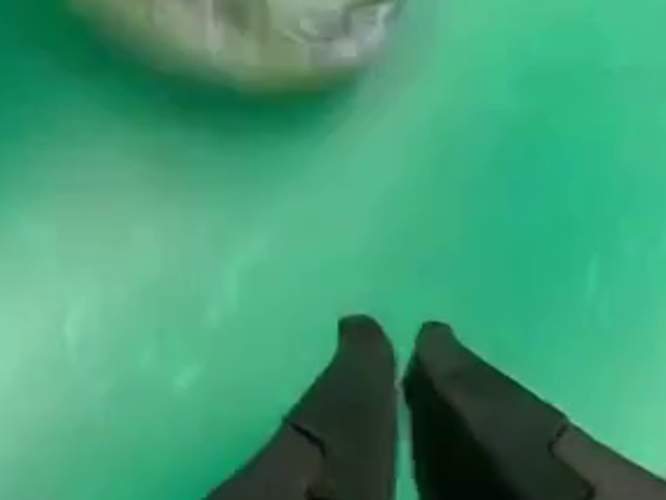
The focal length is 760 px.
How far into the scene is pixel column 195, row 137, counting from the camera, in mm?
163mm

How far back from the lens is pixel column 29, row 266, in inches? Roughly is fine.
6in

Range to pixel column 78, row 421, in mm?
140mm

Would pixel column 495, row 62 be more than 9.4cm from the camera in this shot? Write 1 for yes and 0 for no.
1

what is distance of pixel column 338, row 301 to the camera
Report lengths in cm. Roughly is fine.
16cm

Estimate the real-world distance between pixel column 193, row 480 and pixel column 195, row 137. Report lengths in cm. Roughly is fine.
7cm

